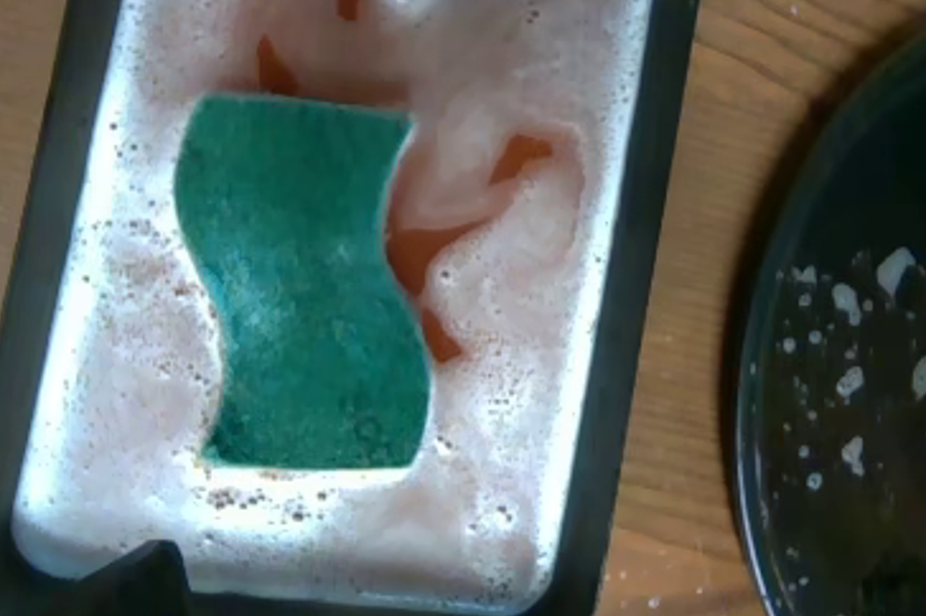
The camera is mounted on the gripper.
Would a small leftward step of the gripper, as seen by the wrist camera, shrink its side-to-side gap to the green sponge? yes
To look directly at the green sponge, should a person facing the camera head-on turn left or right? right
